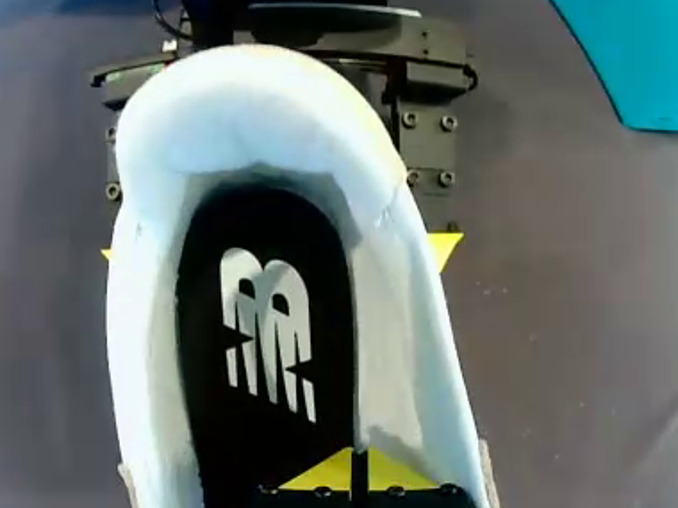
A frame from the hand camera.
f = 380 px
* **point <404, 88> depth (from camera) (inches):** 4.5
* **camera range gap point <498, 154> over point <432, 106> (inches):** 2.2
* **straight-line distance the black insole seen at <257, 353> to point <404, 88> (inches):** 3.9
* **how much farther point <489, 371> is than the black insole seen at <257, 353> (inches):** 1.6
